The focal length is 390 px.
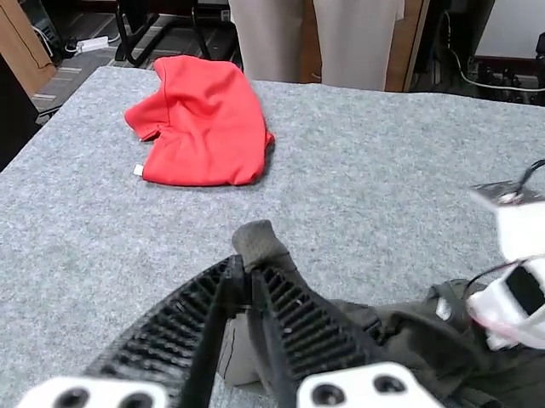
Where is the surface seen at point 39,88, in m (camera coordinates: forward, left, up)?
(2.558, 1.475, 0.735)

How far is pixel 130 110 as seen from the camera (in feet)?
2.018

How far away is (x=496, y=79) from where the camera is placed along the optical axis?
1.852 m

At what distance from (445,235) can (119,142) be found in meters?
0.484

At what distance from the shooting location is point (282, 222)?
18.71 inches

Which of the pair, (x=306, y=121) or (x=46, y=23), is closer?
(x=306, y=121)

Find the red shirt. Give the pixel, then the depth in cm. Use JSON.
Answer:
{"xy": [201, 119], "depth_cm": 60.7}

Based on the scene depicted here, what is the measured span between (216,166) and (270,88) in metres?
0.189

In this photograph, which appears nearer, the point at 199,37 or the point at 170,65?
the point at 170,65

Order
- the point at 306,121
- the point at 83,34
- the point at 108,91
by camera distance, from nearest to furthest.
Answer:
the point at 306,121, the point at 108,91, the point at 83,34

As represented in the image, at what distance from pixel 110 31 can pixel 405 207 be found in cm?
311.8

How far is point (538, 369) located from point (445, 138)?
0.299 m

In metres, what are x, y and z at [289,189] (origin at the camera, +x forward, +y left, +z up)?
(0.507, -0.034, 0.013)

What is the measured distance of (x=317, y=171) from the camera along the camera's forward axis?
0.518 metres

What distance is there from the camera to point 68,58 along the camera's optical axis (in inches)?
113.18

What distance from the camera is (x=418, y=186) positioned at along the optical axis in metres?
0.475

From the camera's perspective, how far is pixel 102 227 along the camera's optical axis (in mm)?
507

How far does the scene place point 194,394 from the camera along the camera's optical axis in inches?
3.25

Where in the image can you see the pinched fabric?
(260, 243)
